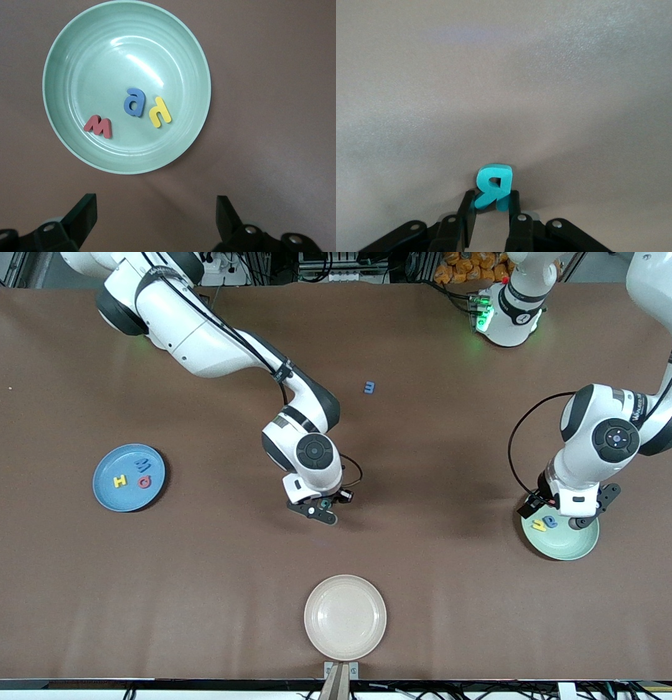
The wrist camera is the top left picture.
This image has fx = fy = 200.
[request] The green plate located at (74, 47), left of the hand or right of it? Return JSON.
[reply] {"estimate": "left"}
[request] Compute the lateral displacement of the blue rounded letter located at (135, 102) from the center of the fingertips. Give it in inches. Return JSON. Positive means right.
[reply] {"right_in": -1.3}
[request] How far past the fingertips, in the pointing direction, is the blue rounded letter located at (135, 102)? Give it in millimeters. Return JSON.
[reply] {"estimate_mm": 98}
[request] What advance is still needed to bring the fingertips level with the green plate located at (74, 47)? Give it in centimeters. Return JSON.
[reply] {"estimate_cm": 9.8}
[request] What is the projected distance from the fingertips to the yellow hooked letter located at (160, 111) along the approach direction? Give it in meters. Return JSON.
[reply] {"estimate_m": 0.092}
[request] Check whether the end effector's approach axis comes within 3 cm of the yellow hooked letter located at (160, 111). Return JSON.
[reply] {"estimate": false}
